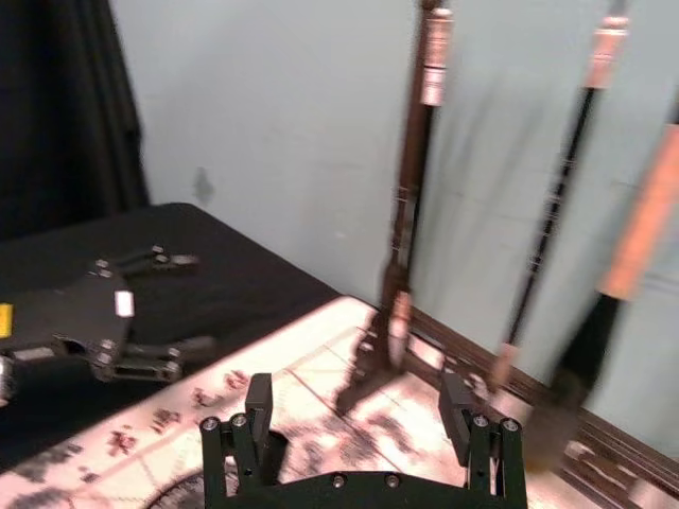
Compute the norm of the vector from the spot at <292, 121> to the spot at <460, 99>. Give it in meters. approx 0.23 meters
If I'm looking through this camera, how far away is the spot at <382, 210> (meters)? The depth is 0.46 meters.
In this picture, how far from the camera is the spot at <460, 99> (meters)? Maybe 0.36 meters.
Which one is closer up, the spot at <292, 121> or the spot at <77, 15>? The spot at <292, 121> is in front.
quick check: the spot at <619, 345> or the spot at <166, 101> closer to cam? It's the spot at <619, 345>.
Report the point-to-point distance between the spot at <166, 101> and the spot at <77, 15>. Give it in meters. It's about 0.21 meters.
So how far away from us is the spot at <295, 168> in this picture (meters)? It's about 0.54 meters away.
